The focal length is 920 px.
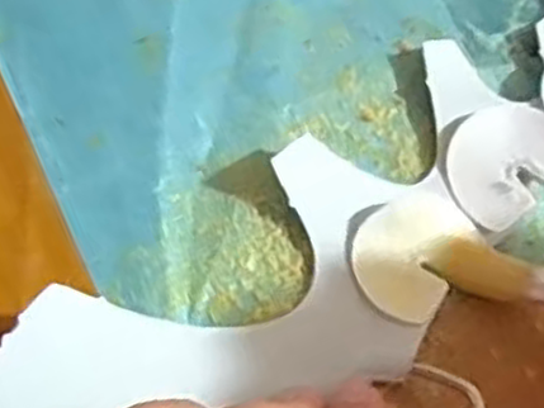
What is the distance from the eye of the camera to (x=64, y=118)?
24.8cm

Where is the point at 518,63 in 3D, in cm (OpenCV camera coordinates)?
(7.2, -4.1, 27.8)

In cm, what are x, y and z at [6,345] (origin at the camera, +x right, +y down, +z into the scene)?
(-6.0, 3.2, 20.3)

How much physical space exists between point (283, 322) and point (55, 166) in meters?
0.073

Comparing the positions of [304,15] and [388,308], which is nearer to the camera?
[388,308]

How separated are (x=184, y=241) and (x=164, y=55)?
5.7 cm

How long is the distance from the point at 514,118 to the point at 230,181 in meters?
0.081

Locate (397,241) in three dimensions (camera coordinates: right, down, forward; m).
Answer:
(0.033, 0.010, 0.245)

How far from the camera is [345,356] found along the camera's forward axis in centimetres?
23.1

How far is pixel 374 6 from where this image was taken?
0.280 metres

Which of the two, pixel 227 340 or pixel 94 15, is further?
pixel 94 15

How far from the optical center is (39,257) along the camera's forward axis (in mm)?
233

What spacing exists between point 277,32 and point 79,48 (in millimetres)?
58

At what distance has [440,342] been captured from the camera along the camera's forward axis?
23.9cm

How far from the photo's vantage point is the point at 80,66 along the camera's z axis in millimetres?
255

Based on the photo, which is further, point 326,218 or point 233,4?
point 233,4

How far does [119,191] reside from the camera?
240 mm

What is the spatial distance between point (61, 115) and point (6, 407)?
84 mm

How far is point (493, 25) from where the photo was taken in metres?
0.284

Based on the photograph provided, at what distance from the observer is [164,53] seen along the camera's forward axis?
0.852 ft

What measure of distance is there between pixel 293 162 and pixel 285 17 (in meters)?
0.055
